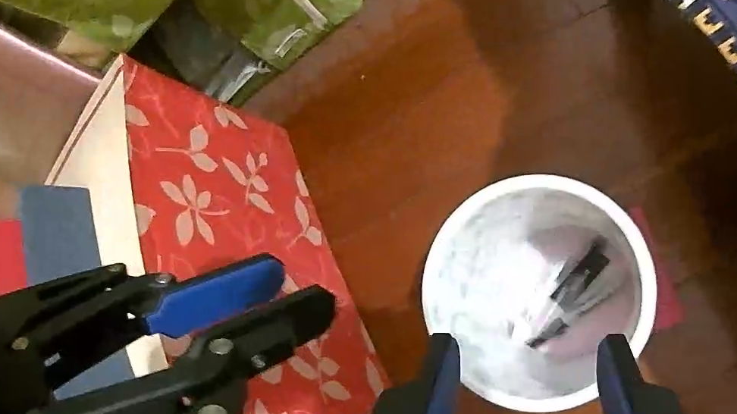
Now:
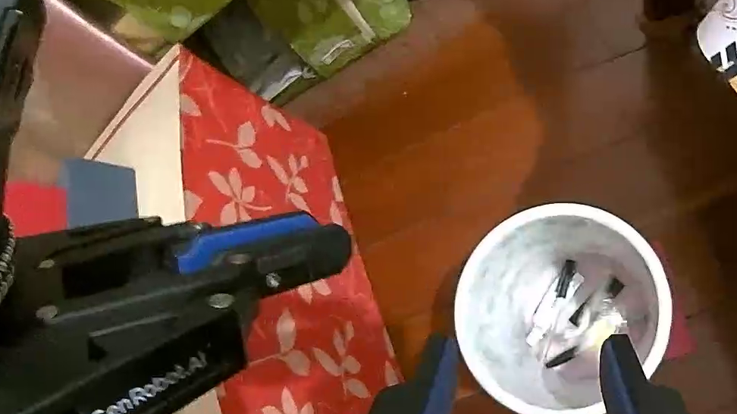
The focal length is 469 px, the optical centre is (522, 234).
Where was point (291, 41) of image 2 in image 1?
[241, 37]
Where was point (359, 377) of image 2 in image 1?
[338, 379]
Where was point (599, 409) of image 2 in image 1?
[591, 394]
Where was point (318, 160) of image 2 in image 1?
[279, 156]
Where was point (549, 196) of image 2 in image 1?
[517, 169]
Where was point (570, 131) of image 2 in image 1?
[536, 99]
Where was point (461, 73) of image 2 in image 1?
[418, 50]
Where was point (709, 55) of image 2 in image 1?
out of view
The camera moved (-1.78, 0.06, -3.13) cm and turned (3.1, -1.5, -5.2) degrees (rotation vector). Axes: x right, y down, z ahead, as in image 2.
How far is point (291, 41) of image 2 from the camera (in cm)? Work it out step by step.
Same point in image 1: (241, 37)
Lens distortion: too large to triangulate
Depth ≈ 63.1 cm
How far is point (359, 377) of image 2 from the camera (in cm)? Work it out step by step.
Same point in image 1: (338, 379)
Lens distortion: too large to triangulate
Depth ≈ 51.0 cm
